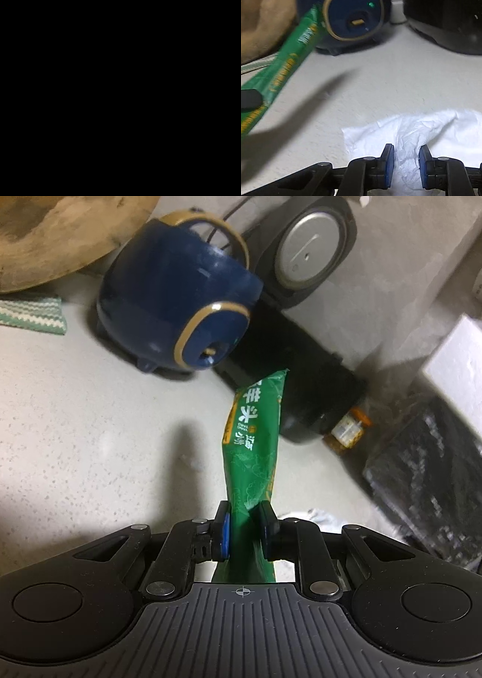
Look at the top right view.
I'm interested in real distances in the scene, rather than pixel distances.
Operator: How far from pixel (284, 103) is pixel (479, 73)?
Robot: ~30.7 cm
Operator: Looking at this photo, what's the depth of pixel (267, 124)?
Robot: ~27.5 cm
Operator: Estimate depth: pixel (468, 4).
Robot: ~27.6 cm
Operator: What's the as-the-crow-flies distance from pixel (468, 4) to pixel (267, 124)?
Robot: ~35.7 cm
Operator: Say the depth of pixel (298, 9).
Robot: ~40.2 cm
Operator: Pixel (298, 9) is how far from pixel (310, 99)?
Robot: ~22.2 cm
Operator: hey which is further back, pixel (397, 11) or pixel (284, 103)
Robot: pixel (397, 11)
Operator: For this image, determine the depth of pixel (310, 99).
Robot: ~30.6 cm
